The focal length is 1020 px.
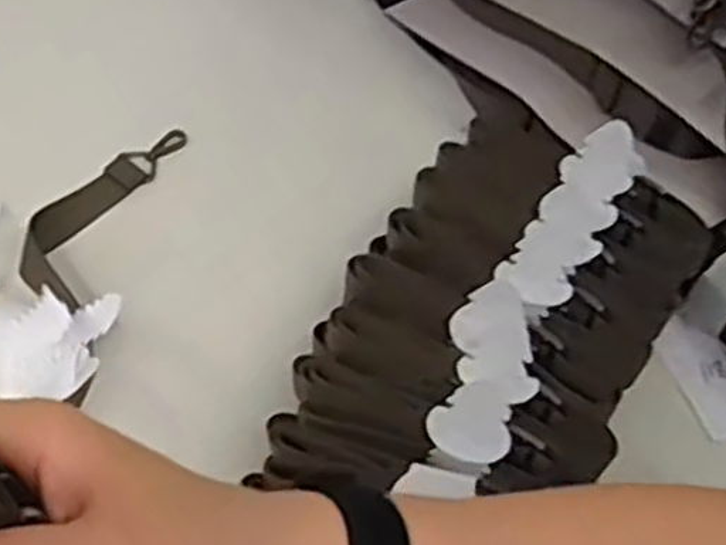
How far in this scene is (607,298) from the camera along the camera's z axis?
71.7 cm

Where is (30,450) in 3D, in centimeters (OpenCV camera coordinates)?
(-8.8, 4.7, 26.0)

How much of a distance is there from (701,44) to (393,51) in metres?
0.266

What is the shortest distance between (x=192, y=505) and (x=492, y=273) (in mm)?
468

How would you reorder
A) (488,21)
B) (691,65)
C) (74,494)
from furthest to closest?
(488,21) → (691,65) → (74,494)

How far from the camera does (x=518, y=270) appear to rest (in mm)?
721

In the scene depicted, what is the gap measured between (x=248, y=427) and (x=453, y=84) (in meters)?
0.383

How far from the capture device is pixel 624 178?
783 mm

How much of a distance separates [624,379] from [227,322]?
280mm

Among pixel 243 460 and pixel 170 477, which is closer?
pixel 170 477

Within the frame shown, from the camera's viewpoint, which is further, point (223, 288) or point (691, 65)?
point (691, 65)

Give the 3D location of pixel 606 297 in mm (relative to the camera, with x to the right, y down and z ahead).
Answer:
(161, 19, 718)

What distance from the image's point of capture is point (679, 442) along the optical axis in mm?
744

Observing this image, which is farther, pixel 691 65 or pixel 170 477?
pixel 691 65

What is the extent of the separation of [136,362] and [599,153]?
0.373m

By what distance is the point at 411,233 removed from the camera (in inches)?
29.32

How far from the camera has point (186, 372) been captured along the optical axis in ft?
2.476

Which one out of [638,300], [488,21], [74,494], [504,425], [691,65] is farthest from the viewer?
[488,21]

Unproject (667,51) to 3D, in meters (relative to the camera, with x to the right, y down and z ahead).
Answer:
(0.239, -0.173, 0.878)

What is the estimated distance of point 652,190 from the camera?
0.776 metres

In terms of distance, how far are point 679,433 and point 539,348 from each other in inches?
5.38

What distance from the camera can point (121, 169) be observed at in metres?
0.886

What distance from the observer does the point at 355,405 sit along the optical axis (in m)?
0.645
